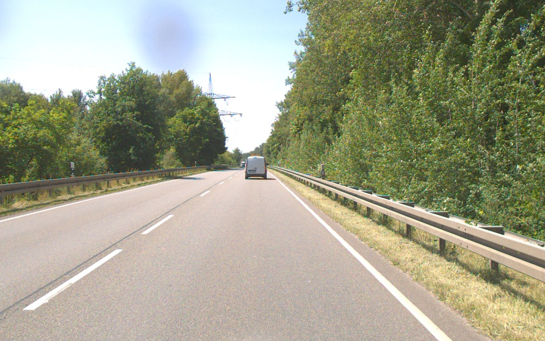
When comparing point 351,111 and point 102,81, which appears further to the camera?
point 102,81

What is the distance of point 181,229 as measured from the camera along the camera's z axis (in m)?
12.5

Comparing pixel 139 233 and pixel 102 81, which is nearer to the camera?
pixel 139 233

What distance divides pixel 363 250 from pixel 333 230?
272 centimetres

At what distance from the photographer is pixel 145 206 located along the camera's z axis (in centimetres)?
1796

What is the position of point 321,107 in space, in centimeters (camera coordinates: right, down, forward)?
(424, -514, 4927)

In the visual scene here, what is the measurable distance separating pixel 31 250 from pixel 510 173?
10294mm

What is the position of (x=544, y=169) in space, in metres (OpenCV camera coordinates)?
(5.21, -0.01, 10.95)

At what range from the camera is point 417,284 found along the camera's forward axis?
23.4 ft

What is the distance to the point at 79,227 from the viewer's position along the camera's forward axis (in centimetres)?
1257

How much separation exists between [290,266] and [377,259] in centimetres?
148

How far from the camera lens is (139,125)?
44240mm

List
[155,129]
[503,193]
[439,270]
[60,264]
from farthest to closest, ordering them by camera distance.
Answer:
1. [155,129]
2. [503,193]
3. [60,264]
4. [439,270]

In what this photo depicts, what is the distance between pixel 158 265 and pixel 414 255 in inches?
149

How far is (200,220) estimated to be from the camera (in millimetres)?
14328

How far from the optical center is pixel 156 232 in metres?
12.0

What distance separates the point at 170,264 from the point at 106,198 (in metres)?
14.2

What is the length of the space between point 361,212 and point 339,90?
28364mm

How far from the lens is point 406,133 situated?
16088 mm

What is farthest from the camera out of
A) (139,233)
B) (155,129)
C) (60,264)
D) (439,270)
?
(155,129)

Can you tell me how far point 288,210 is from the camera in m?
17.5

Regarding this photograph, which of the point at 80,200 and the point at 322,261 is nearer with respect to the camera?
the point at 322,261

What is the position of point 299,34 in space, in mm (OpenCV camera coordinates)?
(1915, -9254, 40608)
